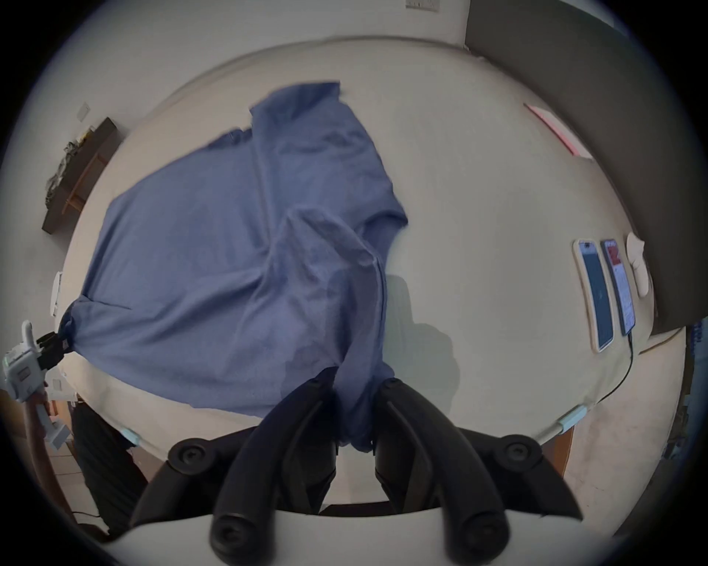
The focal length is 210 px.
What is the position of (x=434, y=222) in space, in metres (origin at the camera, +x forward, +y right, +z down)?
(0.192, 0.080, -0.061)

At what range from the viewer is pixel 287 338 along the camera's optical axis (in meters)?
0.161

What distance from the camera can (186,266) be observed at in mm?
193

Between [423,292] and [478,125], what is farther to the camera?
[478,125]

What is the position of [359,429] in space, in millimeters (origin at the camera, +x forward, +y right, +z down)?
(88, 3, 72)

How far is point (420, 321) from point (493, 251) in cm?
10.8

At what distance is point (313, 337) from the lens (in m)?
0.158

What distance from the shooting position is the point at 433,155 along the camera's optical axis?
220mm

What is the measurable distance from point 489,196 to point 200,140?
500 millimetres

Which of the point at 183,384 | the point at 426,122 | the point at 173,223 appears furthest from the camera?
the point at 426,122

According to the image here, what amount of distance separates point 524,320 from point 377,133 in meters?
0.284

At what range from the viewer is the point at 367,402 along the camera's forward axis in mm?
89

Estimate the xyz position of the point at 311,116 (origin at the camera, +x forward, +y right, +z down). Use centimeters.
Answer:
(25.7, -6.5, -26.1)

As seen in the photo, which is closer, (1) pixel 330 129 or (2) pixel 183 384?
(2) pixel 183 384

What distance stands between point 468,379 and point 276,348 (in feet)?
0.539

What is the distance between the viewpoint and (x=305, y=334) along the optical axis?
160 millimetres

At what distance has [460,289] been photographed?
0.564 feet

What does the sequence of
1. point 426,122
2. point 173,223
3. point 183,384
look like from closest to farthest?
point 183,384, point 173,223, point 426,122

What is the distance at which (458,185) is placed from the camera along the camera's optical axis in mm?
205

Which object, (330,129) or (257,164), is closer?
(257,164)

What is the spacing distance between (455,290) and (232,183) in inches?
11.29

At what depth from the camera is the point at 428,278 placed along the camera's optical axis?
0.176 meters

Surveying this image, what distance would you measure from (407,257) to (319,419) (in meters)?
0.148
